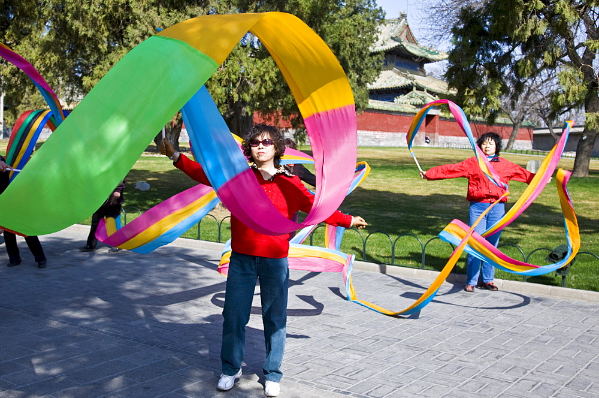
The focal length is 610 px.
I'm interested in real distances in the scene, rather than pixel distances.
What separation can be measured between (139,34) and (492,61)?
23.9 feet

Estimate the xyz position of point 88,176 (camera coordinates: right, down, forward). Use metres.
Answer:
(-0.92, -0.10, 2.64)

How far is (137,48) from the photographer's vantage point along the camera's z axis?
306 cm

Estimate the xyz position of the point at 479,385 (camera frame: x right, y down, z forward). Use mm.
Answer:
(1368, 1418, 4609)

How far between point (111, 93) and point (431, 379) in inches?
130

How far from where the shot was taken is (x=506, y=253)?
1013 centimetres

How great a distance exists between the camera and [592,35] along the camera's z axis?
13.1 metres

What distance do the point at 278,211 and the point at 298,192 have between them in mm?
521

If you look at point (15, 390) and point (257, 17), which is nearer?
point (257, 17)

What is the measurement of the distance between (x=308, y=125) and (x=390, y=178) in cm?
2033

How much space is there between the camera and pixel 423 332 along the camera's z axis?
19.5ft

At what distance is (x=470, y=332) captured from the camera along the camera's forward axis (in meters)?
5.96

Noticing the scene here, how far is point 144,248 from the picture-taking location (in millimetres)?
5141

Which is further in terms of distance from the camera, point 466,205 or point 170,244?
point 466,205

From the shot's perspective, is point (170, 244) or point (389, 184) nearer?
point (170, 244)

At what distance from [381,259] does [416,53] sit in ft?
167

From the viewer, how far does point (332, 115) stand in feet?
13.5

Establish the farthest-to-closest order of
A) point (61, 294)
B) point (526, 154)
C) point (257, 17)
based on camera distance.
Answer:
point (526, 154), point (61, 294), point (257, 17)

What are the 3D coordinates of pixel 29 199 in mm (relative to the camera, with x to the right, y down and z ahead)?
(-1142, 4, 2562)

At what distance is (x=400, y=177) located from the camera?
80.0 ft

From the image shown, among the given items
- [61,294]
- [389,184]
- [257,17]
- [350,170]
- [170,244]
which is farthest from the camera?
[389,184]

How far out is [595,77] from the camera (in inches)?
513

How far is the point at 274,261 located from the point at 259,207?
1.98 feet
